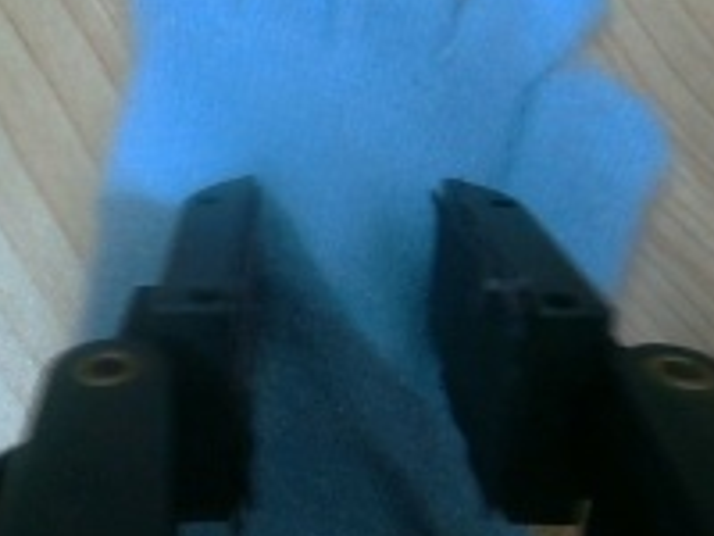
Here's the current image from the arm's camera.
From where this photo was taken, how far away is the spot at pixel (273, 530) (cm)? 8.6 cm.
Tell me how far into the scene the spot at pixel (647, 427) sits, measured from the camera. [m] 0.065 m.
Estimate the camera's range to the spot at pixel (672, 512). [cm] 6.0 cm.
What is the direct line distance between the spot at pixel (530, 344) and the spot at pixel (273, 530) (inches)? 1.4 in.
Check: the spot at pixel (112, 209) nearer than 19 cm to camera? Yes.
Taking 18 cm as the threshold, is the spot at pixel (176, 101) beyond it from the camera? No.
